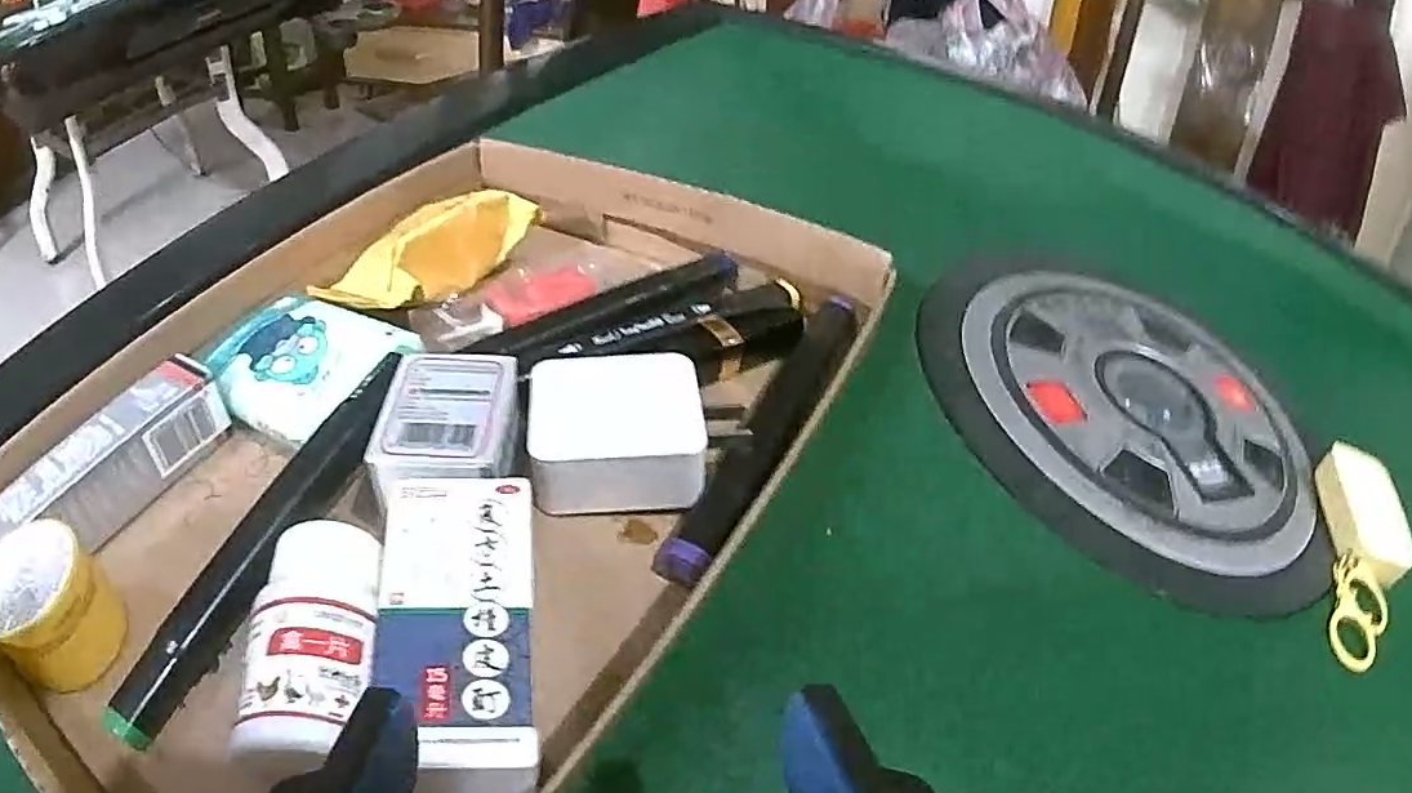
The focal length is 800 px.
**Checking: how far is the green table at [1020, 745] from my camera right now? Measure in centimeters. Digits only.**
18.9

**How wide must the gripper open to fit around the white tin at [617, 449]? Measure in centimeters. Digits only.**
5.0

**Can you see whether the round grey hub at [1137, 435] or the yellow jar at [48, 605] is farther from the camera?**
round grey hub

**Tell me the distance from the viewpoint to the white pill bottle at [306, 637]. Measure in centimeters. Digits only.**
16.6

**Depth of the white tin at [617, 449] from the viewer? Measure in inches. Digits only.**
8.6

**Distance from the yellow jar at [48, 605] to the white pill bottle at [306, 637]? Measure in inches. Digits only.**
3.1

